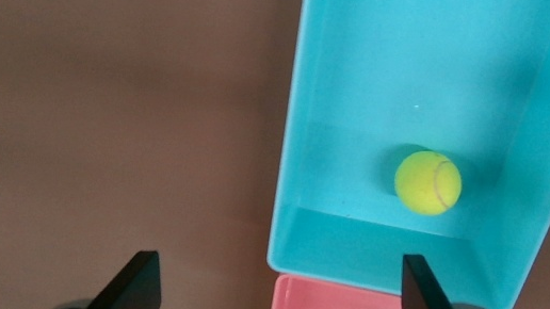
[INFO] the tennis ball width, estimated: 63 mm
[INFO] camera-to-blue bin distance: 395 mm
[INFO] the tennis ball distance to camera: 390 mm
